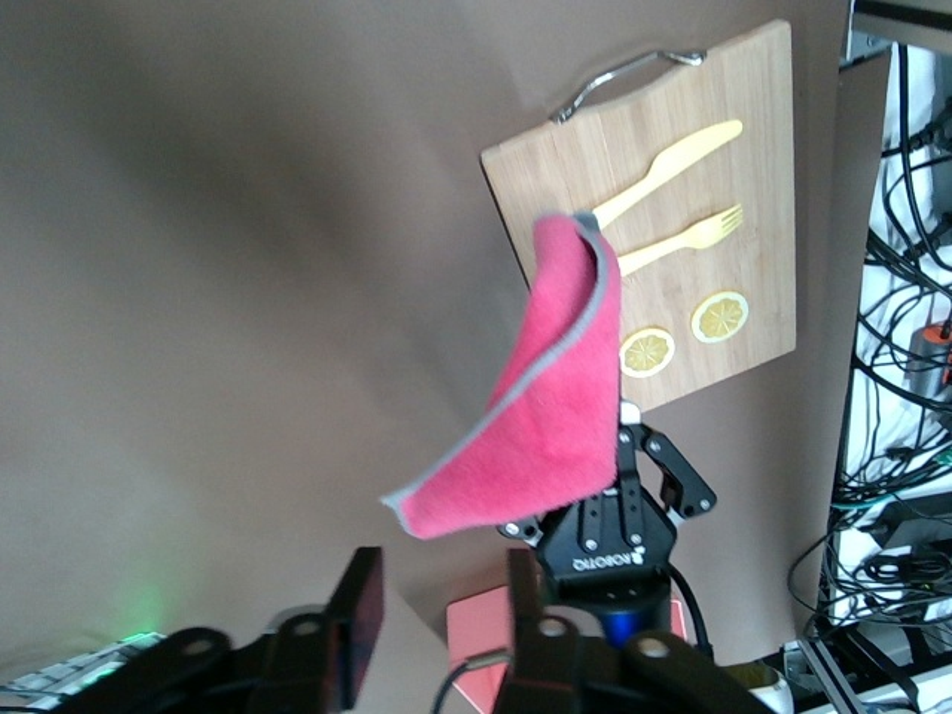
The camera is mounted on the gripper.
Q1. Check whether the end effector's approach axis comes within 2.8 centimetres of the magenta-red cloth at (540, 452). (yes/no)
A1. no

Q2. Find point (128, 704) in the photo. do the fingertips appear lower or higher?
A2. higher

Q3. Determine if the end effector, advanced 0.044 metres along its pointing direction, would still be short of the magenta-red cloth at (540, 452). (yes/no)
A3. yes

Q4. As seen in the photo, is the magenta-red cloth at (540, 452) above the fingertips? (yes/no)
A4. yes

